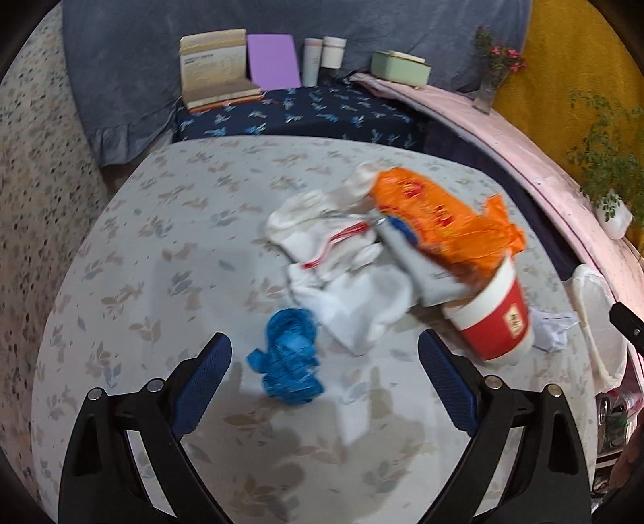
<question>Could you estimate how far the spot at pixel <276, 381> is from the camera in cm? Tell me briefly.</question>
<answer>I'd say 13.9 centimeters.</answer>
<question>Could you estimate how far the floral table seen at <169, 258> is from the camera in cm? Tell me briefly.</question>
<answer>I'd say 20.3 centimeters.</answer>
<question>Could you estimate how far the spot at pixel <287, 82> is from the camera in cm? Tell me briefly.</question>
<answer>I'd say 64.8 centimeters.</answer>
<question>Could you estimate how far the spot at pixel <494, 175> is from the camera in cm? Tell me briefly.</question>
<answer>I'd say 56.2 centimeters.</answer>
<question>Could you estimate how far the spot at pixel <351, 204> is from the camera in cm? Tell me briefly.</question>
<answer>I'd say 19.8 centimeters.</answer>
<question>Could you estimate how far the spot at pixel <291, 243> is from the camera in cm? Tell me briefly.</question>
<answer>I'd say 20.7 centimeters.</answer>
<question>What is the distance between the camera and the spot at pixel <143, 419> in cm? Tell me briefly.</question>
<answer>About 4.7 centimeters.</answer>
